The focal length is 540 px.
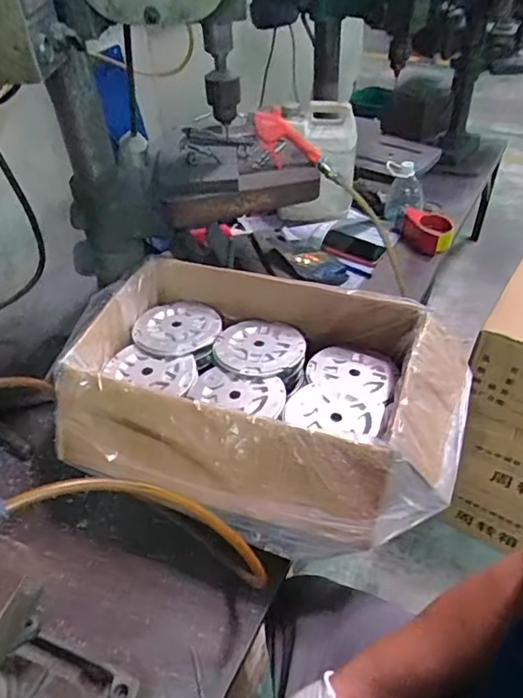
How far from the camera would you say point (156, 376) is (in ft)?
2.557

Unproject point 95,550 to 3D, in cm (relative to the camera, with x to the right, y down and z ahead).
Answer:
(-23.2, 28.0, 75.3)

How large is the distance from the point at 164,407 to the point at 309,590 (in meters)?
0.353

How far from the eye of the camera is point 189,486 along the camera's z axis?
0.664m

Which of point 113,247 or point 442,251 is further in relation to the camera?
point 442,251

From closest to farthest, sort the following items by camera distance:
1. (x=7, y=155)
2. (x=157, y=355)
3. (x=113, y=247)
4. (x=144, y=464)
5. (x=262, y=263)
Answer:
(x=144, y=464) < (x=157, y=355) < (x=113, y=247) < (x=262, y=263) < (x=7, y=155)

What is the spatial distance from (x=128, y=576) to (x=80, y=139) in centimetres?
64.9

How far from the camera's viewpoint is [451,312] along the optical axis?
2.023 meters

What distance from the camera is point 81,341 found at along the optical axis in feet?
2.464

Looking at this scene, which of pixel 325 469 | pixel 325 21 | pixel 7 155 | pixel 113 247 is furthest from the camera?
pixel 325 21

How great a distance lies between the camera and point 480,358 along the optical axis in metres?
1.070

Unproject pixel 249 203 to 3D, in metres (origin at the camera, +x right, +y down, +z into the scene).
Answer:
(-0.019, -0.227, 0.840)

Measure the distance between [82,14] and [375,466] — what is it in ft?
2.214

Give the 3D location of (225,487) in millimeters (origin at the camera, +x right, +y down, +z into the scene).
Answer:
(-43, 166, 649)

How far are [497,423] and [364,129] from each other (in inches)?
54.20

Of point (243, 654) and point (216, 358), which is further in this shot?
point (216, 358)

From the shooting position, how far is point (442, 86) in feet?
5.437

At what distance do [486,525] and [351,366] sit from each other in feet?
2.628

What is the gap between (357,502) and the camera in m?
0.600

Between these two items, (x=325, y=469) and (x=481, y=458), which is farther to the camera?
(x=481, y=458)

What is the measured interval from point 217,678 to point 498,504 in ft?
2.905

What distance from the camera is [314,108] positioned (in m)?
1.149

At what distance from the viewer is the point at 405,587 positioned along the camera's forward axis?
1318mm
